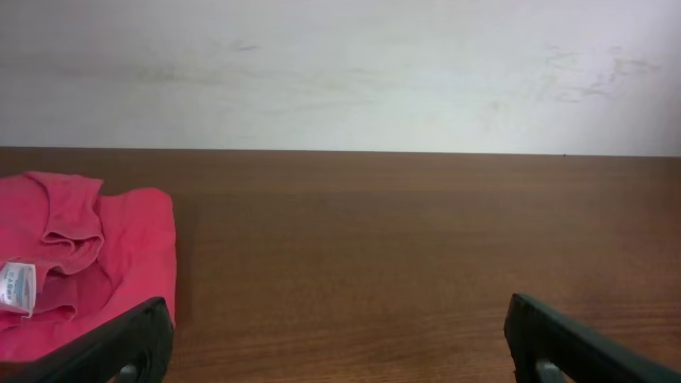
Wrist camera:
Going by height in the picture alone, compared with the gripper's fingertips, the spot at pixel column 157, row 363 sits lower.
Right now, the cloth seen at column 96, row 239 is 310 millimeters from the gripper tips.
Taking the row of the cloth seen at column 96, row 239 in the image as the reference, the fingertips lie below it.
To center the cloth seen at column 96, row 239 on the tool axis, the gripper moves 223 millimeters to the left and 104 millimeters down.
